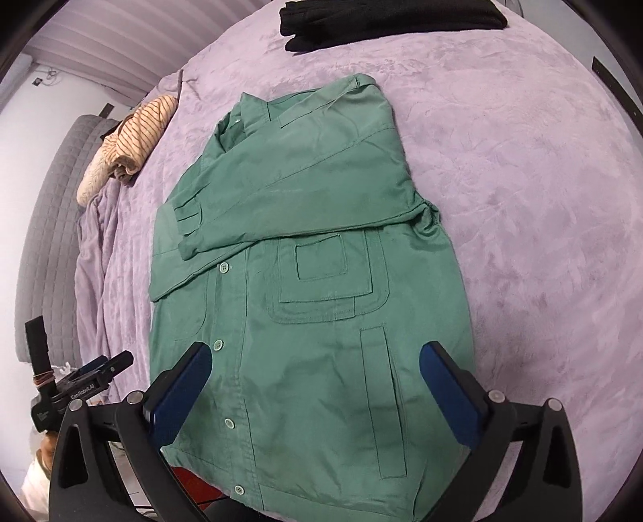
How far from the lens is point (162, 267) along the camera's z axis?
0.419 meters

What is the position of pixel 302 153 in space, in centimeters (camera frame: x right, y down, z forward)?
(-1.6, -15.4, 29.0)

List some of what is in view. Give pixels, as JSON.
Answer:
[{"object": "grey quilted headboard", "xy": [52, 220]}]

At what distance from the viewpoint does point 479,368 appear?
15.8cm

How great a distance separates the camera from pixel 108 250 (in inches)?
28.30

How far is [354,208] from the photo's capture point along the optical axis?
245mm

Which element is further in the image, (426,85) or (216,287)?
(216,287)

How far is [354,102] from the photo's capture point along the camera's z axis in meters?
0.254

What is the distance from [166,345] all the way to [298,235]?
31.1 cm

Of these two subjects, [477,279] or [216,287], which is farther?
[216,287]

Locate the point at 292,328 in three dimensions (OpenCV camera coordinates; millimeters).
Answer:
(-22, 54, 242)

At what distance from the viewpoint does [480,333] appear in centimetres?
16.4

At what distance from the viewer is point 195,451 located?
28.3 centimetres

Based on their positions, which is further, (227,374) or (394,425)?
(227,374)

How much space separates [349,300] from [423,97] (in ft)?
0.822

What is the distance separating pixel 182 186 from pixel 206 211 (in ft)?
0.403

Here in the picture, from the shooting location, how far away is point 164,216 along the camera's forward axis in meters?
0.453

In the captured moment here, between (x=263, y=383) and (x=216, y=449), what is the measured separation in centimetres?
16.2
